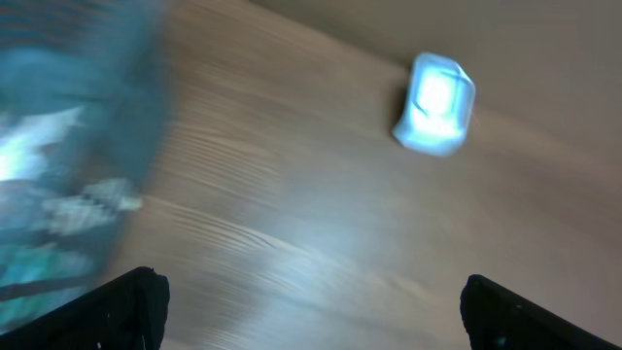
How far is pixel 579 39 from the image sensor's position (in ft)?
1.488

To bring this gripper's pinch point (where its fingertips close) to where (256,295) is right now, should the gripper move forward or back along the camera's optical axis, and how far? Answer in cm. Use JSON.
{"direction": "forward", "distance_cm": 33.2}

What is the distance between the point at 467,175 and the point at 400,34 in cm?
27.5

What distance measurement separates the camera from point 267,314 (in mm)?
424

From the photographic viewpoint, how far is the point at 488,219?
1.800 ft

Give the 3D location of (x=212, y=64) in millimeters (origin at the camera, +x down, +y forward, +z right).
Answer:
(-179, 506, -161)

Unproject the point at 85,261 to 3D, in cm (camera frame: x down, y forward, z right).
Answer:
(10.1, 37.1, -27.0)

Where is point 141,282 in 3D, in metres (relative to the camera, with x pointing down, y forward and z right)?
(0.029, 0.087, -0.047)

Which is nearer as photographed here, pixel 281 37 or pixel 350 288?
pixel 350 288

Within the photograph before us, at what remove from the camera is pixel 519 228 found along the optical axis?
1.833 ft

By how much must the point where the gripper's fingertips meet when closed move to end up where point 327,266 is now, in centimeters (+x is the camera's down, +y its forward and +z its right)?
(9.8, 36.5, 2.2)

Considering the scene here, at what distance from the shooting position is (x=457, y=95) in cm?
50.5

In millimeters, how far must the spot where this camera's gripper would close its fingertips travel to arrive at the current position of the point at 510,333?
52

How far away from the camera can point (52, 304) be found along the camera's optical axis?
349 millimetres

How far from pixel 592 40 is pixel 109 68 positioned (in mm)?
683

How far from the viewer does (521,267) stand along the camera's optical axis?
1.763ft

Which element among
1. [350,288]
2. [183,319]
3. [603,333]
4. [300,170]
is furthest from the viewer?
[603,333]

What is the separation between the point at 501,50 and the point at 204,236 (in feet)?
1.779

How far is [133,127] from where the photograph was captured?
1.365 feet

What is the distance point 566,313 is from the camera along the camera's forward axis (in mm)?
533

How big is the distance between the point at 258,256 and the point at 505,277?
0.414 m

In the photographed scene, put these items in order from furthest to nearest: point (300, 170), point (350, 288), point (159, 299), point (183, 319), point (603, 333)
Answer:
point (603, 333), point (300, 170), point (350, 288), point (183, 319), point (159, 299)

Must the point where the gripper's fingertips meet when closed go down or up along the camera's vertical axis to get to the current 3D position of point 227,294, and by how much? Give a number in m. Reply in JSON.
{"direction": "down", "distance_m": 0.123}

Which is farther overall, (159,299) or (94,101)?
(94,101)

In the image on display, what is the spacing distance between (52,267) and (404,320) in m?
0.461

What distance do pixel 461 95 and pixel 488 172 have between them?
6.47 inches
